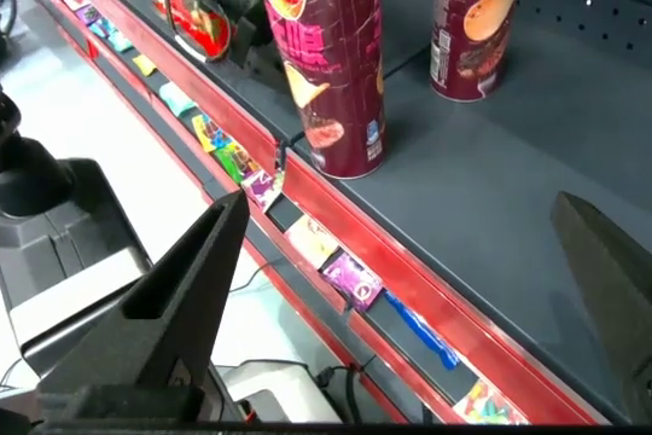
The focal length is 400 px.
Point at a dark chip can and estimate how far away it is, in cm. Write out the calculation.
Position in the image: (470, 38)
Endpoints: (431, 46), (504, 52)
Span in the image = √((504 − 431)² + (52 − 46)²) = 73 px
True span ≈ 6.0 cm
Distance = focal length × true span / span in the image = 400 × 6.0 / 73 = 32.9 cm
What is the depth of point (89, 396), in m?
0.063
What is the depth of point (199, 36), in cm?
45.0
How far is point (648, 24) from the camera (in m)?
0.345
